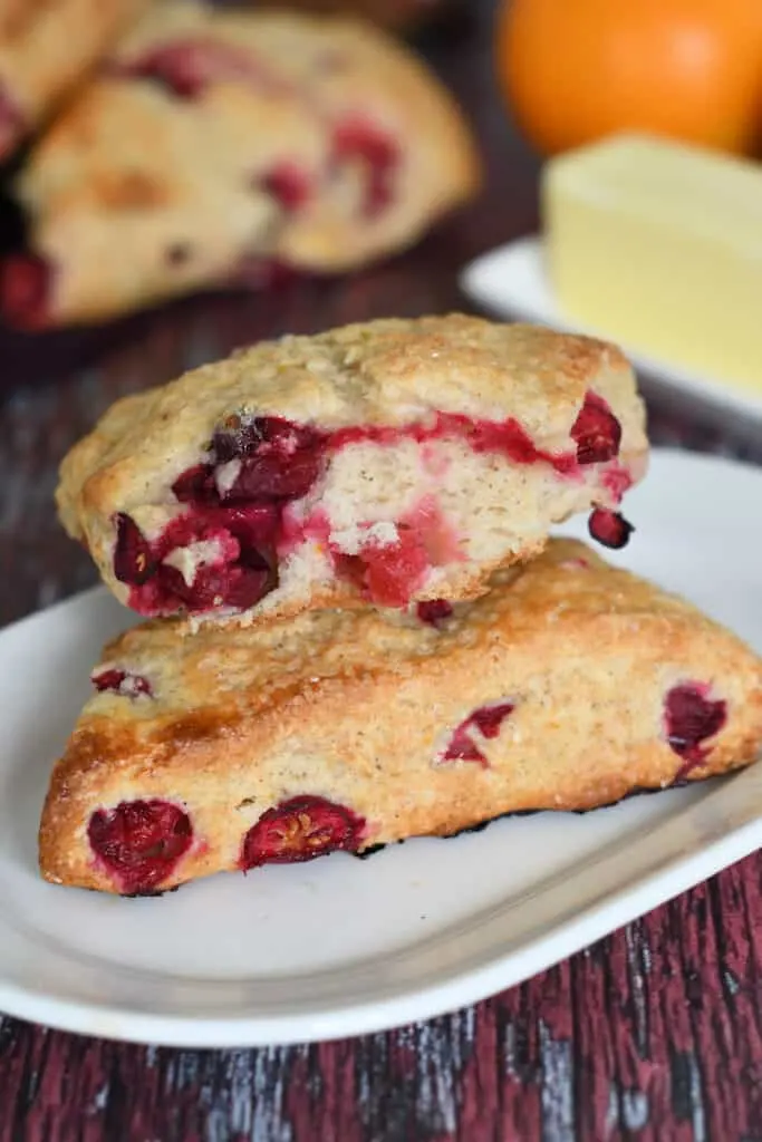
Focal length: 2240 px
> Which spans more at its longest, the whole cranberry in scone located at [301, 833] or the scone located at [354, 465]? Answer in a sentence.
The scone is bigger in reality.
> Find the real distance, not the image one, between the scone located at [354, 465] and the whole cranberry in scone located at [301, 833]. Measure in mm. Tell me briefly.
Just about 49 millimetres.
